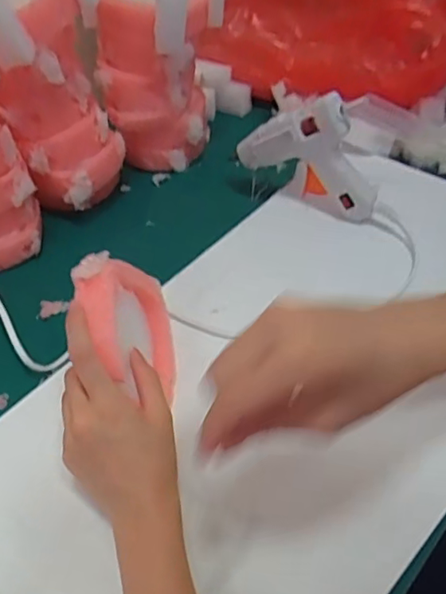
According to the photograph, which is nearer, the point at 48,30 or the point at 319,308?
the point at 319,308

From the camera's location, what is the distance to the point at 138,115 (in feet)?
1.98

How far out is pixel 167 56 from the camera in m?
0.55

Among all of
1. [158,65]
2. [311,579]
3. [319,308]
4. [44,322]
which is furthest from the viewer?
[158,65]

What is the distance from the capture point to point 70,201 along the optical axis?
57.3cm

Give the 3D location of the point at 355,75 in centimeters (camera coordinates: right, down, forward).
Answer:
(13.3, -21.6, 61.6)

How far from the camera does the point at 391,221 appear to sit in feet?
1.73

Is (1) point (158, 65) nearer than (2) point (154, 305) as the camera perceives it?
No

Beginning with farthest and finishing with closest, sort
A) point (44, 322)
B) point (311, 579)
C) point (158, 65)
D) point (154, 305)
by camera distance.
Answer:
point (158, 65) → point (44, 322) → point (154, 305) → point (311, 579)

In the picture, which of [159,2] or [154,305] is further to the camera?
[159,2]

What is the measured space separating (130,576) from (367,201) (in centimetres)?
39.2

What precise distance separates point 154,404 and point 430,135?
44.1 cm

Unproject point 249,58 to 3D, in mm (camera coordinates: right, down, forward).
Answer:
(28, -262, 693)

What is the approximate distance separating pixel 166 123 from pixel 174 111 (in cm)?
1.7

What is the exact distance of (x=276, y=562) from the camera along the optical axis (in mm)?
328

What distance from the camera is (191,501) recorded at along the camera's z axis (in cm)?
34.4

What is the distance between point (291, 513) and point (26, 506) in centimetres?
18.6

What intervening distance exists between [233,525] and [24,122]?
40.9 centimetres

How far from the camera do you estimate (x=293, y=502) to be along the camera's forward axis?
35.9cm

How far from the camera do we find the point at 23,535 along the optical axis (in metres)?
0.34

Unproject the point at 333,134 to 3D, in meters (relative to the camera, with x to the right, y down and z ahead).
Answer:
(0.096, -0.136, 0.525)

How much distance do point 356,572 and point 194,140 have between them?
47.2 centimetres

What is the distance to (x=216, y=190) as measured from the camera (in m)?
0.63
